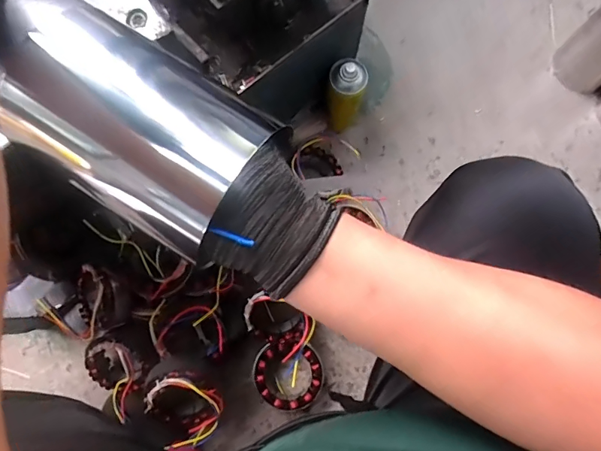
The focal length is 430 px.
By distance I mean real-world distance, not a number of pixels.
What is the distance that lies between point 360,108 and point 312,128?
10.3 cm

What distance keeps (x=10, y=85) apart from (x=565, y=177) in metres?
0.413

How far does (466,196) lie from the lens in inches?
14.25

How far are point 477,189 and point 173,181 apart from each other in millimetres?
239

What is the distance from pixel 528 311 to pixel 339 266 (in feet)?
0.374

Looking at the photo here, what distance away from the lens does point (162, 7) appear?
607 millimetres

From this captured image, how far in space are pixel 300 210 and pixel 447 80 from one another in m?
0.734

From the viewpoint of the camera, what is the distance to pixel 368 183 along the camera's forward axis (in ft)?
2.730

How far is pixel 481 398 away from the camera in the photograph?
0.271 meters

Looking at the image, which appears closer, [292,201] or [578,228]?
[292,201]

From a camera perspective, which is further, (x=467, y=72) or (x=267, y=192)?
(x=467, y=72)

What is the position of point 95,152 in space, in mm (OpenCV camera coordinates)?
(-136, -48, 289)

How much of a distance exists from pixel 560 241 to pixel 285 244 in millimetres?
223

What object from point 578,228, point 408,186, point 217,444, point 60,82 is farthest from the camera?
point 408,186

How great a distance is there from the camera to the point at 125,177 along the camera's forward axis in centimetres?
28.7

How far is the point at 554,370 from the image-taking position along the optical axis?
25.0 centimetres

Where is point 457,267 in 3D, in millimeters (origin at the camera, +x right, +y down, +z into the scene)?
(101, 27, 281)

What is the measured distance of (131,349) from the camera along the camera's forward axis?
27.75 inches

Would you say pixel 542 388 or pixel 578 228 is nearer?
pixel 542 388

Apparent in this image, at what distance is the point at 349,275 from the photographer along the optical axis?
273 mm

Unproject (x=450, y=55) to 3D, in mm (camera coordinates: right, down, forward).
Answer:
(307, -348, 888)

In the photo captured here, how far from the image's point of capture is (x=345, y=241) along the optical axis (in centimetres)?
27.6

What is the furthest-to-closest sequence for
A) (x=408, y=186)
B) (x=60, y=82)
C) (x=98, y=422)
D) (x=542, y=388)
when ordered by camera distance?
1. (x=408, y=186)
2. (x=98, y=422)
3. (x=60, y=82)
4. (x=542, y=388)
